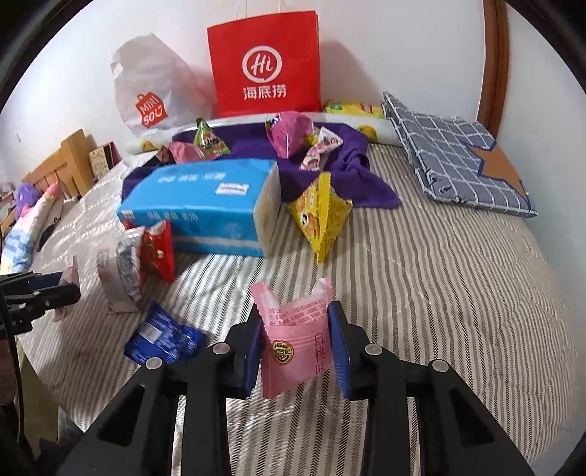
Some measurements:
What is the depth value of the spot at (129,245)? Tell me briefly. Somewhere near 0.151 m.
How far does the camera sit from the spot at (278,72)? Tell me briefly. Close to 0.342 m.
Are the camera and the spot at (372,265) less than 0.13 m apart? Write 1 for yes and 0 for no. 0
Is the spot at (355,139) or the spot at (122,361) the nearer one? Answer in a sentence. The spot at (122,361) is in front.
